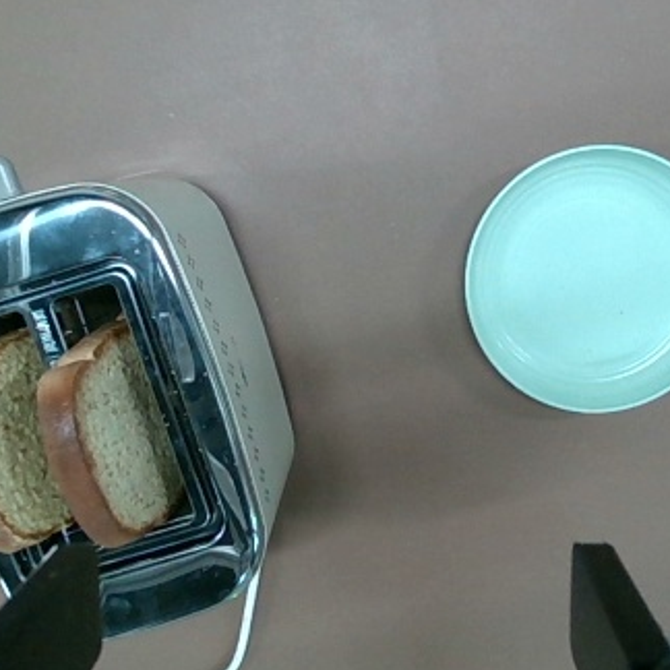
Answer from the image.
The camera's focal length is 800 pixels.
To extend this photo's scene beyond the toaster, continuing away from the gripper, should I add canvas on the left or right edge?
[1] right [2] left
Answer:
2
Sliding the toaster straight sideways out of the frame, which way is the longer trip, left or right?
[1] right [2] left
Answer:
1
